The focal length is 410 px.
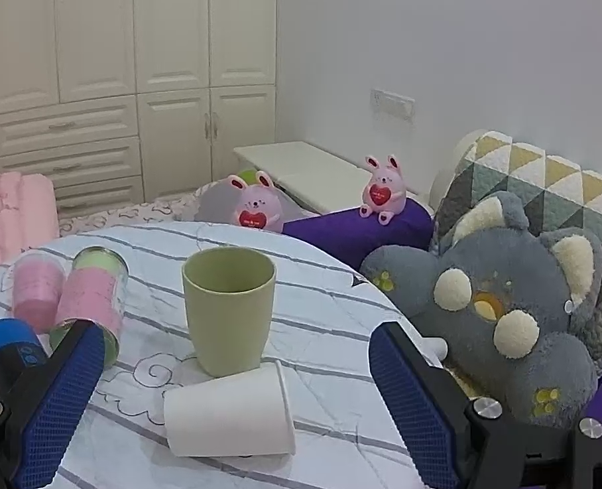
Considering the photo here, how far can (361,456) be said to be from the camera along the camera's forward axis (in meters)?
0.283

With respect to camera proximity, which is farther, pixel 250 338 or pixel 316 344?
pixel 316 344

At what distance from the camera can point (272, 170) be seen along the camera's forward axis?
1.627 metres

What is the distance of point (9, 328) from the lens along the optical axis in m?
0.283

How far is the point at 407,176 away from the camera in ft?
4.894

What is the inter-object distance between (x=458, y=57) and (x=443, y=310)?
2.706ft

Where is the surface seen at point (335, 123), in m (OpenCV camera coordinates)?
(0.168, -0.545, 1.801)

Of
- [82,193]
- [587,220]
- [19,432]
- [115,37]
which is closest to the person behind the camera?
[19,432]

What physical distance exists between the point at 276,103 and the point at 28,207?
1.497 m

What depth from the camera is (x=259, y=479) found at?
259 millimetres

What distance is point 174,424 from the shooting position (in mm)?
249

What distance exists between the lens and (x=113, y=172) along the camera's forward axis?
1.928 metres

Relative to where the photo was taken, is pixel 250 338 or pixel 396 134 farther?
pixel 396 134

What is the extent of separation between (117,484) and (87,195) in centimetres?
197.6

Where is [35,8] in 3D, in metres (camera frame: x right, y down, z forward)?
(-1.197, -1.105, 1.368)

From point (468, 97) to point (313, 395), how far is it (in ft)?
3.755

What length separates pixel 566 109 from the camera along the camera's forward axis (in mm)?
887
